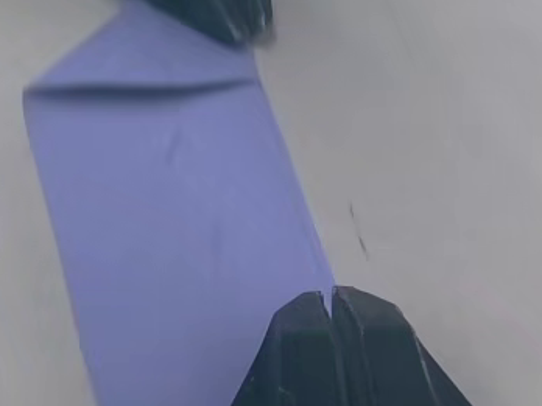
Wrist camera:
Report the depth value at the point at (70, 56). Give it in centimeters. Close to 12.7 centimeters.
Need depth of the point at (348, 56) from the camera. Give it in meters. About 0.136 meters.
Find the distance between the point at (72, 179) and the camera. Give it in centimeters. Around 11.4 centimeters.
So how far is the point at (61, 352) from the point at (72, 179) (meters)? They're about 0.032 meters apart.
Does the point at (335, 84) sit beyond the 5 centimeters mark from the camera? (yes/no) Yes.
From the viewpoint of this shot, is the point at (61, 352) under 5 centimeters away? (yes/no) No.
